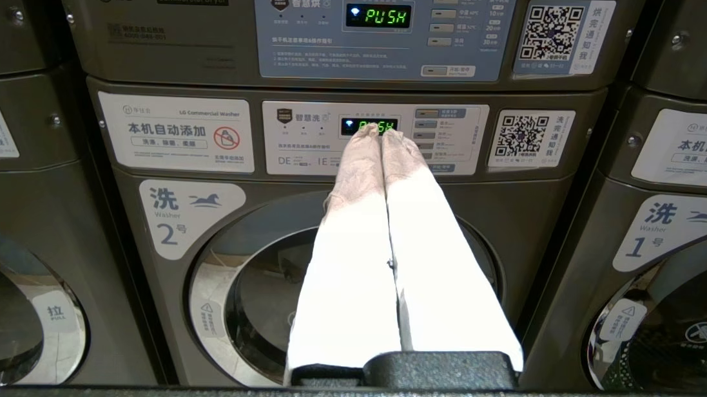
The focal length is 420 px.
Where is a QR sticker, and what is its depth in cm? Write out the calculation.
Position in the image: (554, 21)
Opposite edges: (545, 60), (557, 6)
Size in pixels = √((557 − 545)² + (60 − 6)²) = 55 px
Real size ≈ 5.9 cm
Distance = focal length × real size ÷ size in pixels = 420 × 5.9 ÷ 55 = 45.1 cm
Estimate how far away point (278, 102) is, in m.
0.500
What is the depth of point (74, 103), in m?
0.556
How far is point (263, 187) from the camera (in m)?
0.563
